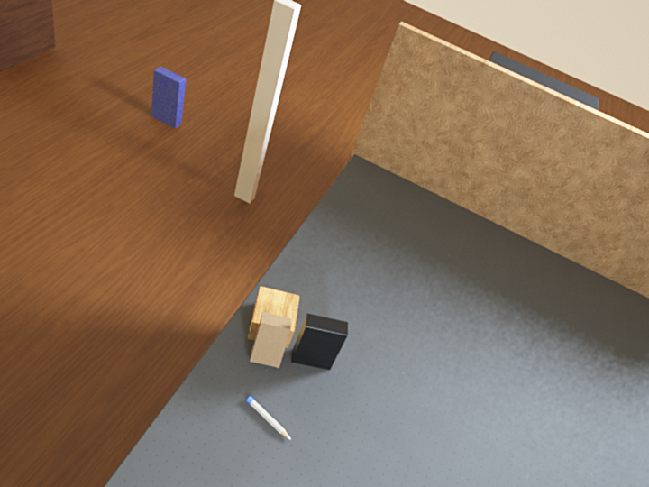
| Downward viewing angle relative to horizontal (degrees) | 43 |
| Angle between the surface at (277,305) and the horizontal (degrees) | 0 |
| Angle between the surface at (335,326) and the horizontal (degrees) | 0 |
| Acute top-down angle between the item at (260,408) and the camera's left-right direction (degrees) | 40 |
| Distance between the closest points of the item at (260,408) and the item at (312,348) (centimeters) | 10.3 |
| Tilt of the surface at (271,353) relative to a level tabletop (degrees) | 69 |
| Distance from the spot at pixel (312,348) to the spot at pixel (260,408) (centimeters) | 13.3 |
